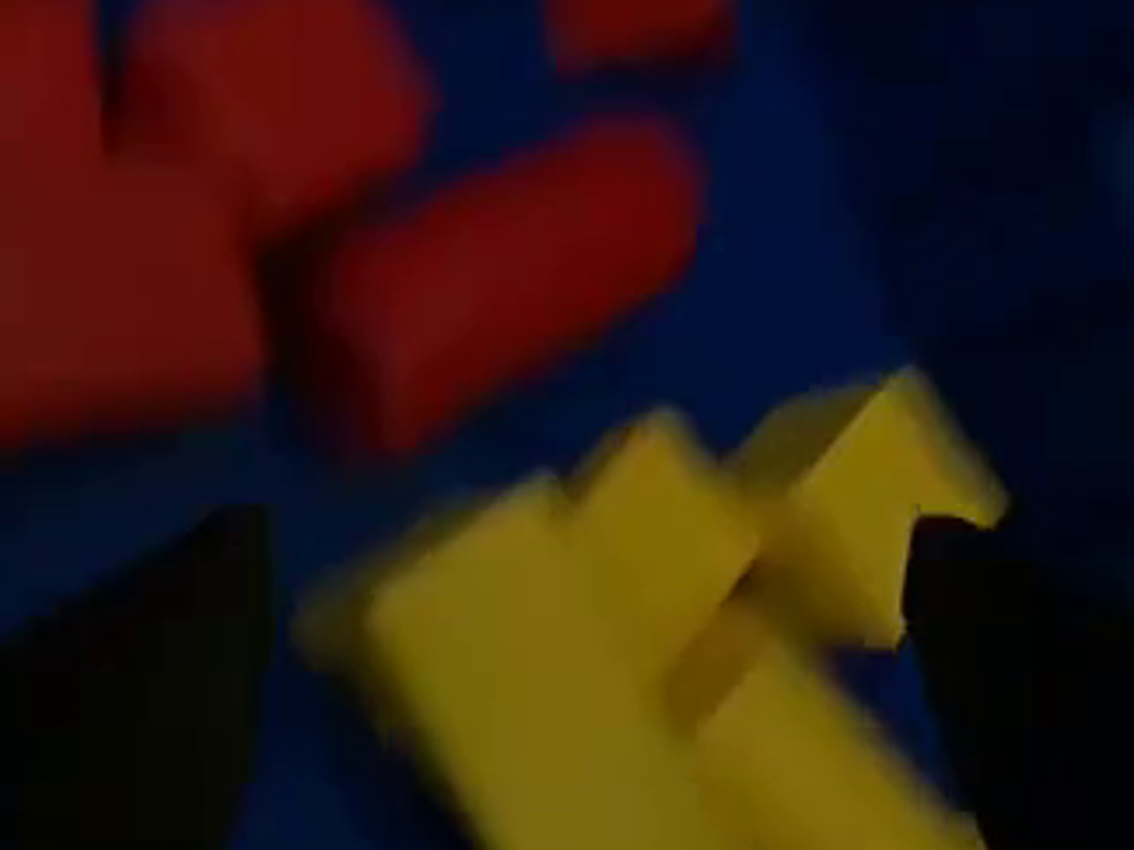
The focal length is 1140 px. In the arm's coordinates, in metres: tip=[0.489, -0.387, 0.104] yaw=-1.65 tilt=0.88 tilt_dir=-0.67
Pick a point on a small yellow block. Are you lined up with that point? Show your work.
Small yellow block: at (523, 704)
Spot straight below the gripper: (403, 588)
Offset right in the picture ≈ 0.016 m
Offset up in the picture ≈ -0.014 m
Picture right, in the arm's axes = (cos(yaw), sin(yaw)) = (cos(-1.65), sin(-1.65)) = (-0.079, -0.997)
Picture up, in the arm's axes = (-sin(yaw), cos(yaw)) = (0.997, -0.079)
Move = offset right × picture right + offset up × picture up = 0.016 × (-0.079, -0.997) + (-0.014) × (0.997, -0.079) = (-0.015, -0.015) m
Goal = tip + move = (0.489, -0.387) + (-0.015, -0.015) = (0.474, -0.402) m
Distance to move = √((-0.015)² + (-0.015)²) = 0.021 m
Lined up (within 0.02 m)? 0.021 ≥ 0.02, so no
